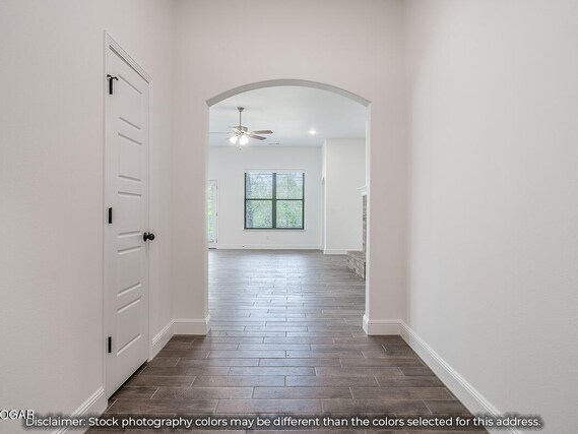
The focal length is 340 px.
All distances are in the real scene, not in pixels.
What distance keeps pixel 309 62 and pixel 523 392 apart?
302cm

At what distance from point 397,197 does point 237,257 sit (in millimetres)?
6262

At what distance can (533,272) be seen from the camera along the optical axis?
1.56m

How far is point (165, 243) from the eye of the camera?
10.1 feet

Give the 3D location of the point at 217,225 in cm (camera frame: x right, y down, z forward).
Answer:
(-228, 26, 1079)

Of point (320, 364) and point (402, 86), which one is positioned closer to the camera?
point (320, 364)

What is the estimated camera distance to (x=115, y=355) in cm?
218

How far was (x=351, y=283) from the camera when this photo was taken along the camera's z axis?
5.86 m

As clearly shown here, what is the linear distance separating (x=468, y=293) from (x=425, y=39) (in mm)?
2052

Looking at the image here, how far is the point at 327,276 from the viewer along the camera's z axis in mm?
6361

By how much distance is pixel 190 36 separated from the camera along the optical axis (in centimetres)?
327

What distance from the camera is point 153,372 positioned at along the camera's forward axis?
2.50 metres

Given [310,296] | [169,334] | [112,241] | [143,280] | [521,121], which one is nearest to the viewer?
[521,121]

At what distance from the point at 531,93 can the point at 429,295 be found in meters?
1.64

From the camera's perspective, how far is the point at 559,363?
1.43 m

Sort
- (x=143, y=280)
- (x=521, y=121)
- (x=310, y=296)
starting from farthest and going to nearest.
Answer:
(x=310, y=296), (x=143, y=280), (x=521, y=121)

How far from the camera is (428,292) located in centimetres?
272

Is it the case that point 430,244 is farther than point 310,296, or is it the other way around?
point 310,296

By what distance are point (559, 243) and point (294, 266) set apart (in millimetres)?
6242

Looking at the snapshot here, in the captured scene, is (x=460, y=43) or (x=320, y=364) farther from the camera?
(x=320, y=364)

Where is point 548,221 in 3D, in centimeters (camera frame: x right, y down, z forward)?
(112, 2, 148)

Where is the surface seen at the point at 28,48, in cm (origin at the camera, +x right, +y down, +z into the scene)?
(-111, -72, 143)

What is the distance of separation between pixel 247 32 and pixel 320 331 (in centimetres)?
304
